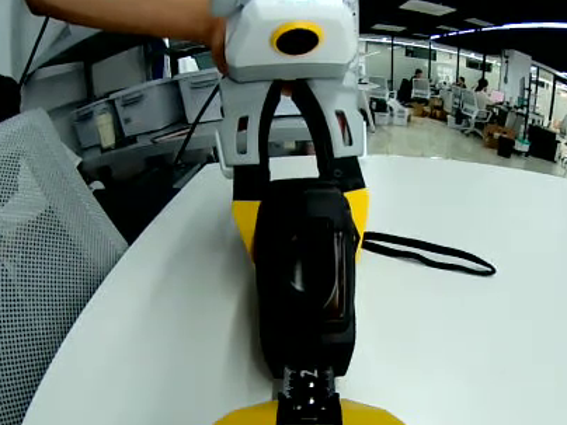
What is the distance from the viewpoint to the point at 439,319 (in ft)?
0.54

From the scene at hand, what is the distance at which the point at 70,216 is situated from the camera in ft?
0.80

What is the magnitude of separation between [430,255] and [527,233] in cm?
14.9

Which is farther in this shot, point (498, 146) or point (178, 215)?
point (498, 146)

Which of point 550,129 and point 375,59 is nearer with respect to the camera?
point 550,129

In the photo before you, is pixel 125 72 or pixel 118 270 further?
pixel 125 72

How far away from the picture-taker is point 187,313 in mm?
191

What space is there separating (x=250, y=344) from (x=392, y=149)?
345.1cm

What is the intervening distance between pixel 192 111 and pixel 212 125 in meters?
0.17

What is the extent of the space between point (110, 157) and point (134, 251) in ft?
3.47

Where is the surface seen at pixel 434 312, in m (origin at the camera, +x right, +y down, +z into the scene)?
(0.100, 0.064, 0.170)

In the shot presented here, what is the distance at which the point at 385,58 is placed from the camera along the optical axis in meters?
5.17

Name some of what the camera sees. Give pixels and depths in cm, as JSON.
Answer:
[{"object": "case", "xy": [303, 268], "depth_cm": 12.1}]

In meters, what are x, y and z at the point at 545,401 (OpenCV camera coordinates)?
(0.146, 0.099, 0.090)

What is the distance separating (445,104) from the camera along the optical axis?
182.94 inches

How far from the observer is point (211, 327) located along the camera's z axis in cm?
17.8

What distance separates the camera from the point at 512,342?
133 millimetres

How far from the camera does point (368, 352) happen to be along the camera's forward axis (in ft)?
0.49
